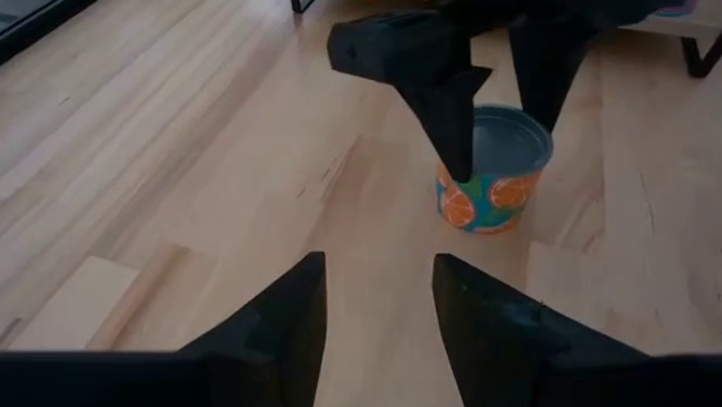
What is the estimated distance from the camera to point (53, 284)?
263 millimetres

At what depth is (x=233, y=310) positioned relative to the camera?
254 millimetres

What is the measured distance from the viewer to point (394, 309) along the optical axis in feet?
0.837

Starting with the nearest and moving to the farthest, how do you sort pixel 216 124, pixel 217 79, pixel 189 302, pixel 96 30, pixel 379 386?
pixel 379 386 → pixel 189 302 → pixel 216 124 → pixel 217 79 → pixel 96 30

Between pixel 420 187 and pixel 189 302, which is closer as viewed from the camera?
pixel 189 302

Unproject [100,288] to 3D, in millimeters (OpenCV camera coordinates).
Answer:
(-168, 55, 262)

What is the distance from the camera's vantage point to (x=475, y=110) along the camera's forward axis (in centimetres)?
26.9

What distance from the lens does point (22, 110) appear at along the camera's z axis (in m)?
0.372

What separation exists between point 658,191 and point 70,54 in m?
0.558

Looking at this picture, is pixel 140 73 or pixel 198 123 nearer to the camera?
pixel 198 123

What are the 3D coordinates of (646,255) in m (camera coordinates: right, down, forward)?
(0.187, 0.034, 0.278)

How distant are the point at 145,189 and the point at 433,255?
0.721 ft

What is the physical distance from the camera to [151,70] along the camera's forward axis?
1.335 feet

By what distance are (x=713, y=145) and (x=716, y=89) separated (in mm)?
82

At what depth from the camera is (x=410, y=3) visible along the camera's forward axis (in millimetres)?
479

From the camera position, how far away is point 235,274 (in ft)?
0.882

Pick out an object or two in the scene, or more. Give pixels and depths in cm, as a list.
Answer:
- orange can (488, 172): 24.6 cm

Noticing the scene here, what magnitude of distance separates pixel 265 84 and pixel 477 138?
21.9 cm
